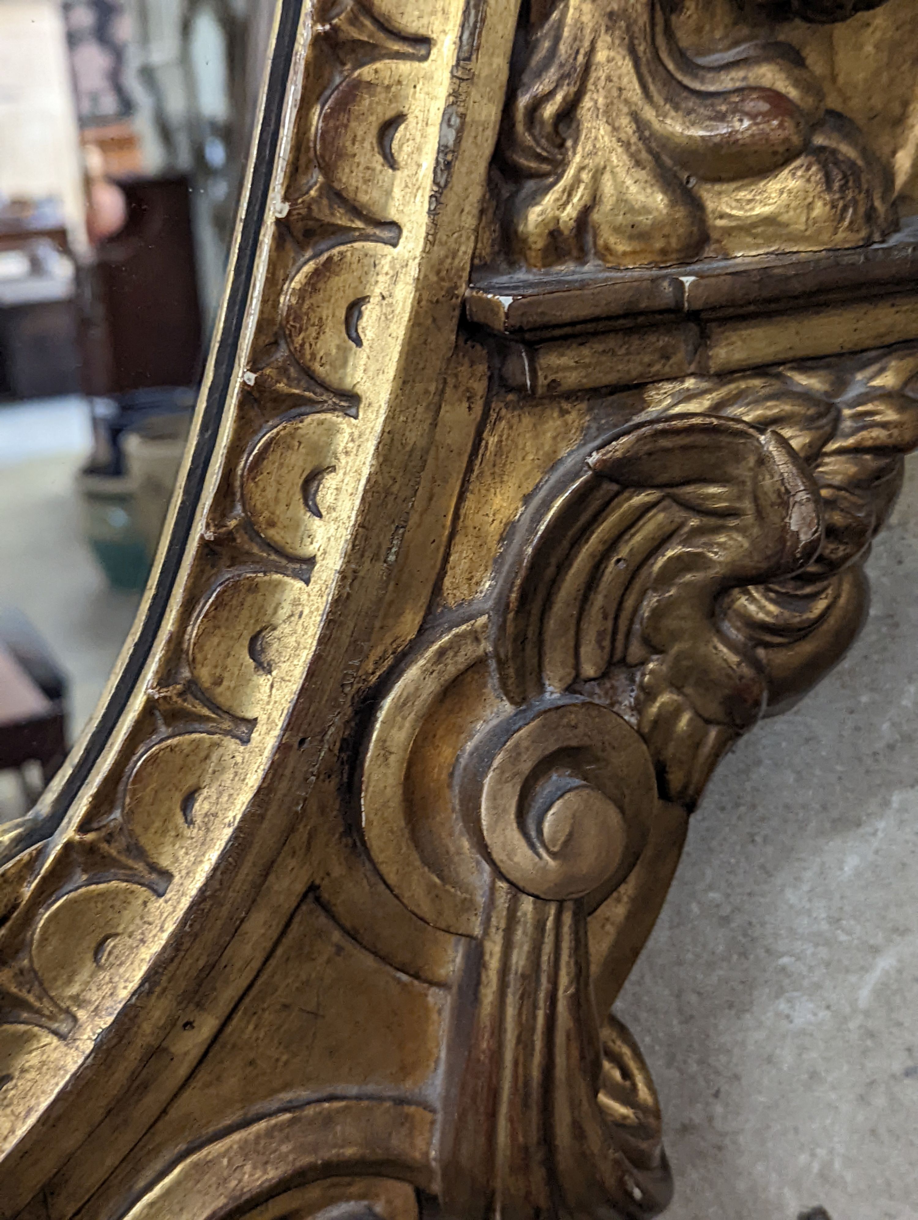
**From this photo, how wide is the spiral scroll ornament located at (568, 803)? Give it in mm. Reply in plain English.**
Maybe 44 mm.

